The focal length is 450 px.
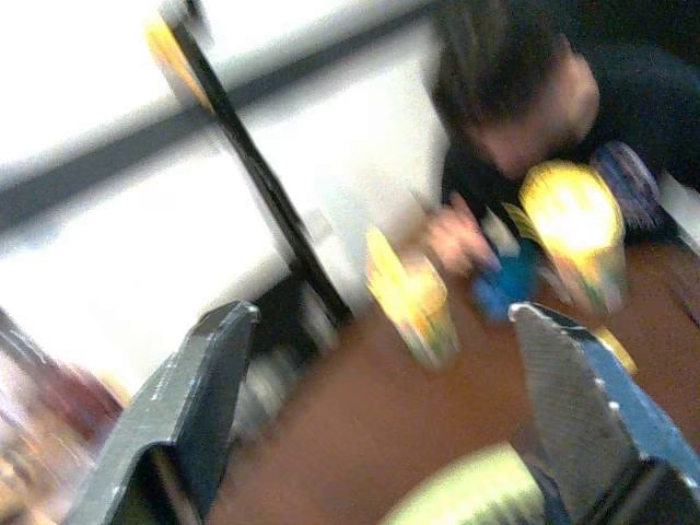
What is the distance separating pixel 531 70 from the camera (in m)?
0.48

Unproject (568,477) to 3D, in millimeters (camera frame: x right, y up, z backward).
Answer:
(41, -42, -85)

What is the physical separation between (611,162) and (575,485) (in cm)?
66.8

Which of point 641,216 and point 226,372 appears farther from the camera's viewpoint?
point 641,216

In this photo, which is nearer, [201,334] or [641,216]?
[201,334]

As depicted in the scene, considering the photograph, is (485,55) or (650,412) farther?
(485,55)

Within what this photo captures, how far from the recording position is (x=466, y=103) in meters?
0.49

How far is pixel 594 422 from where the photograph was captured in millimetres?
75

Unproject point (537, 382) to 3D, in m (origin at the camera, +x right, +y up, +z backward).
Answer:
(0.043, -0.028, -0.103)

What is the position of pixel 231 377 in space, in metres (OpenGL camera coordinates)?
(-0.025, -0.025, -0.093)

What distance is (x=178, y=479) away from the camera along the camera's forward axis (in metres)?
0.07

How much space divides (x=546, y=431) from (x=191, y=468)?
73 millimetres

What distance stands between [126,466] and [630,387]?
79 mm

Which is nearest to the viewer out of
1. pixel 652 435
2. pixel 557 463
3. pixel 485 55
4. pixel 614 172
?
pixel 652 435

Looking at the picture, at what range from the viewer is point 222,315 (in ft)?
0.32

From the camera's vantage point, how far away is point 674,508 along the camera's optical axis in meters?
0.06

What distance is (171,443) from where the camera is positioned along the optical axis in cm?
6.6

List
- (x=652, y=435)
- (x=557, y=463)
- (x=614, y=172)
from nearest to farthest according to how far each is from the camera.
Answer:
(x=652, y=435), (x=557, y=463), (x=614, y=172)

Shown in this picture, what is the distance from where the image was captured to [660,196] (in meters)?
0.64

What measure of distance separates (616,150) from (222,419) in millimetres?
697

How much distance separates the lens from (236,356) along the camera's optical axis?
0.318 feet

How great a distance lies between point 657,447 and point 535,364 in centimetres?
3.8

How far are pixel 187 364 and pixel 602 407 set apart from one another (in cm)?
7.0
